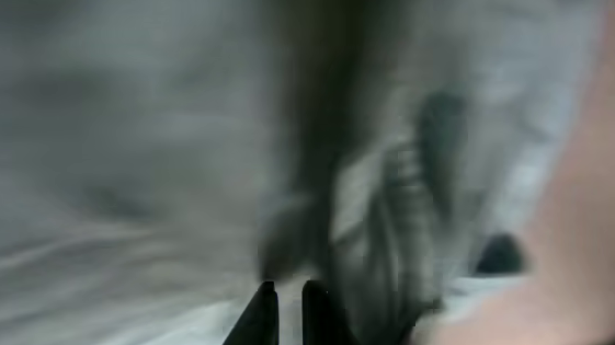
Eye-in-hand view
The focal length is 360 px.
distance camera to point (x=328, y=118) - 11 centimetres.
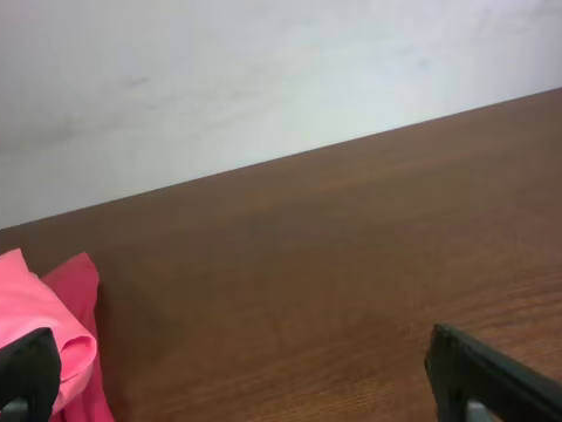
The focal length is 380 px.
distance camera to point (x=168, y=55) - 53 centimetres.
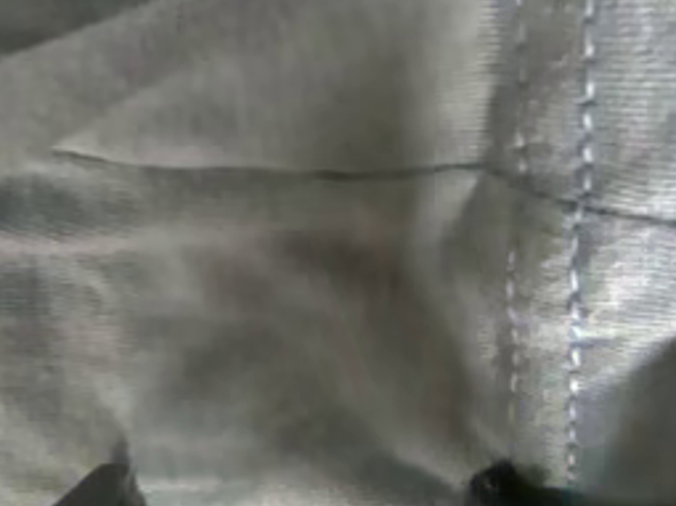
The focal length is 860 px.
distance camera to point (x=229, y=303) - 9 centimetres.
